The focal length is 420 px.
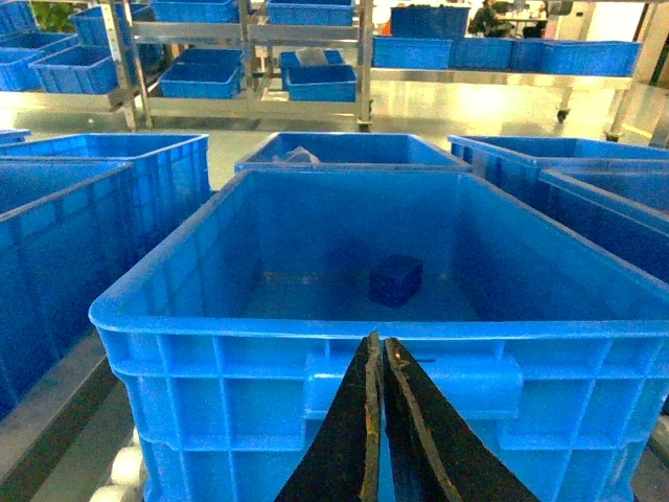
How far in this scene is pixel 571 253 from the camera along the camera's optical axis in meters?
0.336

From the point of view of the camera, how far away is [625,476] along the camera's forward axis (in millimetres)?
259

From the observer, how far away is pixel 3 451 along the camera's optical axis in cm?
31.0

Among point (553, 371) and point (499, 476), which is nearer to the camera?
point (499, 476)

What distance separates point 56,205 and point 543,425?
18.55 inches

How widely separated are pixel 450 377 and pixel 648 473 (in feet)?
0.735

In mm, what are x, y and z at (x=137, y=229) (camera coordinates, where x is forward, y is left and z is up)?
(646, 318, 47)

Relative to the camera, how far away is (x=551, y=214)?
1.948 feet

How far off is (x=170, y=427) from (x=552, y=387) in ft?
0.668

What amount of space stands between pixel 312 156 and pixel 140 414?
67.1 centimetres

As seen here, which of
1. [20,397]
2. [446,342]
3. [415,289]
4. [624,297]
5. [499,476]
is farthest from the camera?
[415,289]

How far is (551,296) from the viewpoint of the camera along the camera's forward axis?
1.189 feet

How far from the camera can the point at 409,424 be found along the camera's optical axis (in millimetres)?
73

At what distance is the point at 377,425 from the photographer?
0.073m

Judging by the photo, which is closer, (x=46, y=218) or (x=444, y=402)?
(x=444, y=402)

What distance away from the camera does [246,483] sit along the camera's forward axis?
245mm

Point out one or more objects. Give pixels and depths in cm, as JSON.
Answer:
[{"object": "large blue bin", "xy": [314, 345], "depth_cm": 20.2}]

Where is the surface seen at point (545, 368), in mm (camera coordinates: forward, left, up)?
(215, -103, -56)
